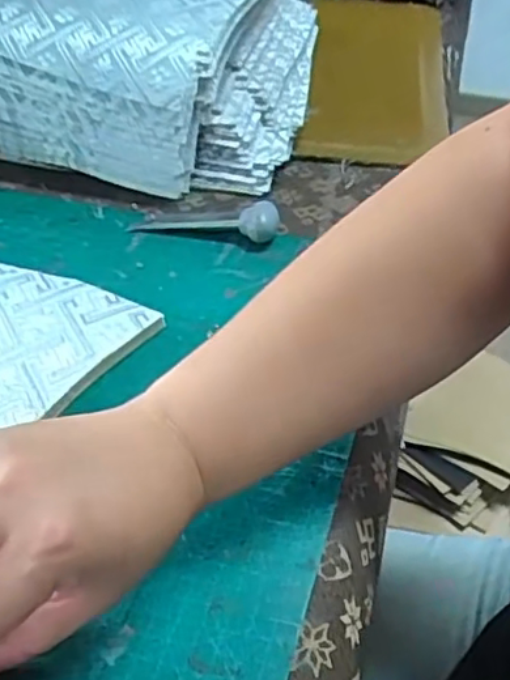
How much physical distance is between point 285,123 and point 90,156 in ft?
0.515

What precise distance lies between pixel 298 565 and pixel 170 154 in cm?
34.4

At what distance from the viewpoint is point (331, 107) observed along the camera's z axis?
1015mm

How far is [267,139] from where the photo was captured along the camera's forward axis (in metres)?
0.602

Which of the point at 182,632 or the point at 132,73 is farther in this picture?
the point at 132,73

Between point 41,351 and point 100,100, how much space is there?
220 mm

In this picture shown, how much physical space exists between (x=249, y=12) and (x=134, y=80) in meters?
0.132

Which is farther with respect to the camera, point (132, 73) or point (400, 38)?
point (400, 38)

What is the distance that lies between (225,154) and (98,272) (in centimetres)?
15.3

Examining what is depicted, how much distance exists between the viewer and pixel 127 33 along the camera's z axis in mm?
566

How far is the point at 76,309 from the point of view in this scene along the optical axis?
442mm

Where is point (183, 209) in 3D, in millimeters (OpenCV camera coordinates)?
(-51, -92, 561)

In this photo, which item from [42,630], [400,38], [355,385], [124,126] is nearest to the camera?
[42,630]

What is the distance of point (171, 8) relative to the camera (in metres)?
0.573

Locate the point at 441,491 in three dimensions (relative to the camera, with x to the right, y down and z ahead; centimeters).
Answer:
(25.6, 20.8, 98.0)

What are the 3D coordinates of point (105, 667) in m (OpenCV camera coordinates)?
(-0.058, 0.127, 0.277)

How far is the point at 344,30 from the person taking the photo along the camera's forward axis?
2.955ft

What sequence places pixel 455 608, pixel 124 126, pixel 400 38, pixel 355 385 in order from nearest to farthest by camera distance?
pixel 355 385 → pixel 455 608 → pixel 124 126 → pixel 400 38

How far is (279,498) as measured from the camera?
1.126 feet

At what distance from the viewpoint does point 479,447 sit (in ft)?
3.309

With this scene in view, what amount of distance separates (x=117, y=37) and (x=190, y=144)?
8.9 cm

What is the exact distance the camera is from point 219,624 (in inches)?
11.44
